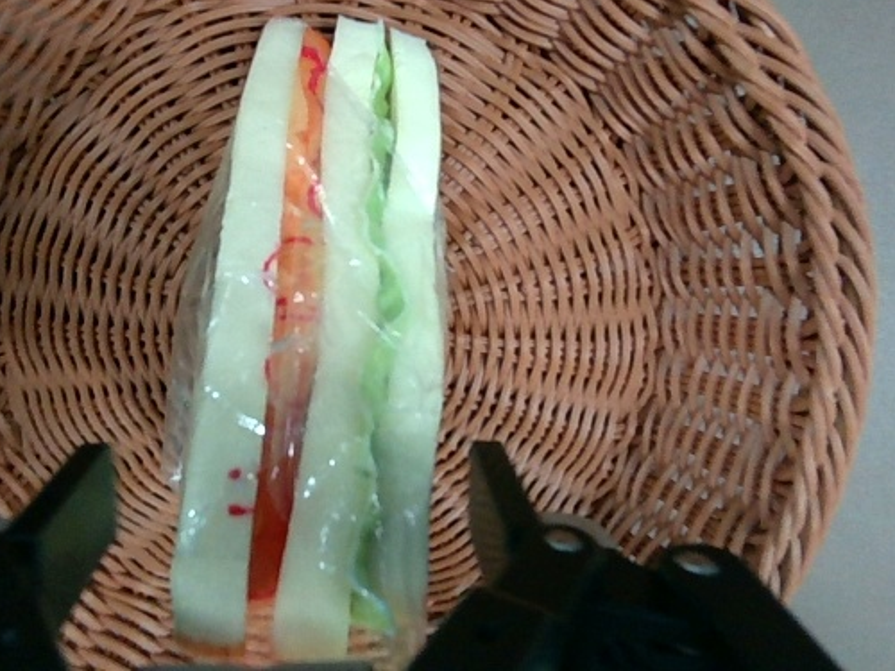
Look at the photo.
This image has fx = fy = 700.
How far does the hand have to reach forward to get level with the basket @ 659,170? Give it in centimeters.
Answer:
about 5.2 centimeters
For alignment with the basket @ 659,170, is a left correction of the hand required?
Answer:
nope
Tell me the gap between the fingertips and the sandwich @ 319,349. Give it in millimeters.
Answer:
about 41 millimeters
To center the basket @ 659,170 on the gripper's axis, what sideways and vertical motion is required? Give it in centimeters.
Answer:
9.6 centimeters right, then 6.8 centimeters up
